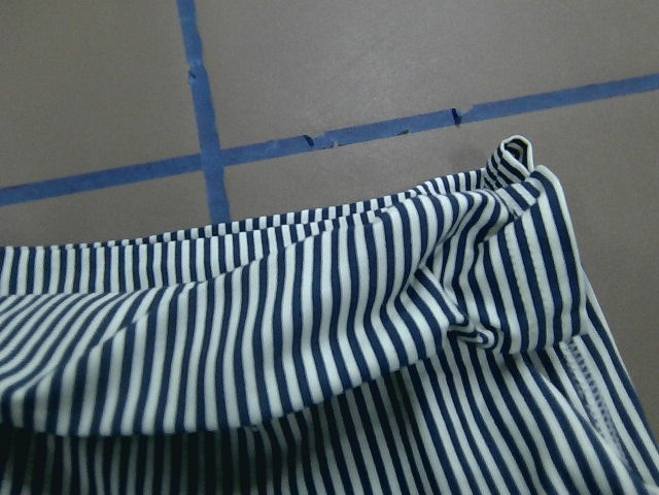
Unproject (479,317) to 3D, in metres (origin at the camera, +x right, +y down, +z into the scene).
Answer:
(0.060, 0.028, 0.191)

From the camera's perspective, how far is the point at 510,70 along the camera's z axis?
0.258 metres

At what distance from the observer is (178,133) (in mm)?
239

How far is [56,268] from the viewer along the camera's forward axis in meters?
0.206

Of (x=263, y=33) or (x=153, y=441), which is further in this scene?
(x=263, y=33)

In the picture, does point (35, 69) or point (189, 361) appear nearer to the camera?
point (189, 361)

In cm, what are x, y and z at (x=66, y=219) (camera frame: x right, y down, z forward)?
(-12.3, -1.2, 22.1)

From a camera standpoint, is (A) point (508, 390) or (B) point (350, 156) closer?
(A) point (508, 390)

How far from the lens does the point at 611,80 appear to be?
258 millimetres

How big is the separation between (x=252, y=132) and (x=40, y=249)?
110mm

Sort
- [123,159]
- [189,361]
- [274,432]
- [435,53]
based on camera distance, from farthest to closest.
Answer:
[435,53], [123,159], [274,432], [189,361]

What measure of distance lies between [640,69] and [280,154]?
20.4 centimetres

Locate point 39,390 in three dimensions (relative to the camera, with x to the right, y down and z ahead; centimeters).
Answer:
(-9.8, 4.8, 15.9)

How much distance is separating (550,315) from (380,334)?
0.231ft

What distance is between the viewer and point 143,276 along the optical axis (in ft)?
0.671

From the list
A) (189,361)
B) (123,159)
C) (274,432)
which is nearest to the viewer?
(189,361)

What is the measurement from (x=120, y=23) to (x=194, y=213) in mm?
127

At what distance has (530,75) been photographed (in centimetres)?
25.7

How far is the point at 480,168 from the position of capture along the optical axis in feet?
0.772

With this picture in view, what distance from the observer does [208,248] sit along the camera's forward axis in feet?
0.687

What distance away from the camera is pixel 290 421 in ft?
0.620

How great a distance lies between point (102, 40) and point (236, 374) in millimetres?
204

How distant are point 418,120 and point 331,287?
0.115m
